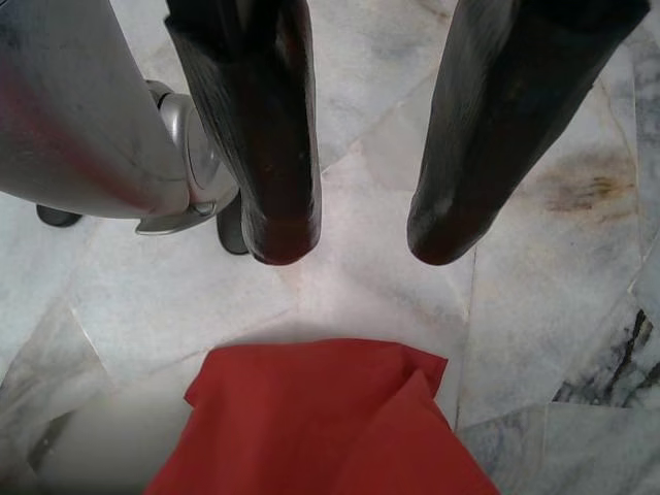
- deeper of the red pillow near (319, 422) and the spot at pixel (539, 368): the spot at pixel (539, 368)
